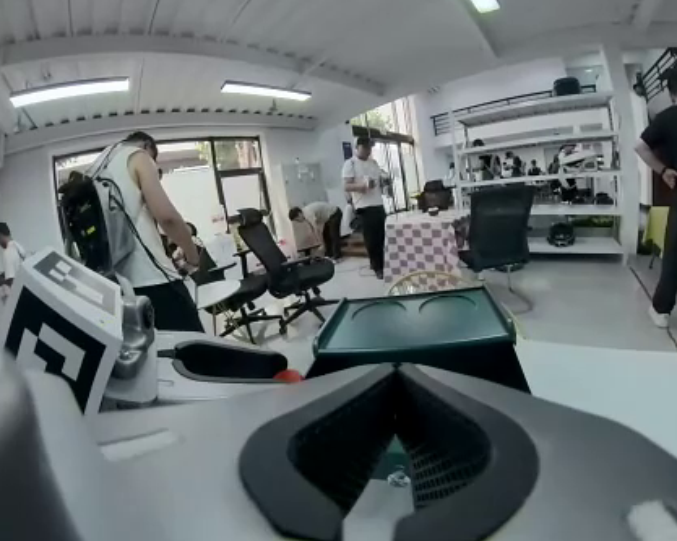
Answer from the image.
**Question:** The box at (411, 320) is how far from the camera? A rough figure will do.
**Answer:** Around 33 cm

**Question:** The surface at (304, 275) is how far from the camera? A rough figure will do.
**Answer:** Around 219 cm

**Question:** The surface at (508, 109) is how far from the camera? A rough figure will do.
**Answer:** Around 201 cm

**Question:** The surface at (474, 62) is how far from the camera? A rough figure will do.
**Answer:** Around 235 cm

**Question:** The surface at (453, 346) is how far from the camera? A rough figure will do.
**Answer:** Around 26 cm

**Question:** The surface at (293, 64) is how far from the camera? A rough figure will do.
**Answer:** Around 251 cm

